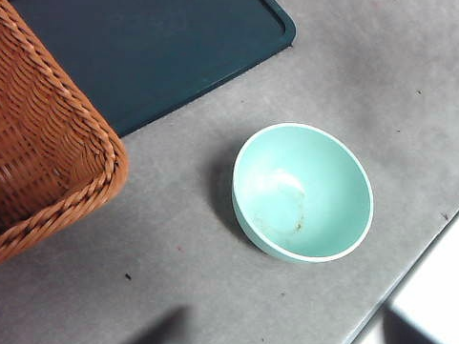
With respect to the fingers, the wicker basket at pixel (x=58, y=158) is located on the left.
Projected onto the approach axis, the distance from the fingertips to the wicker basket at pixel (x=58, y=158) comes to 20.5 centimeters.
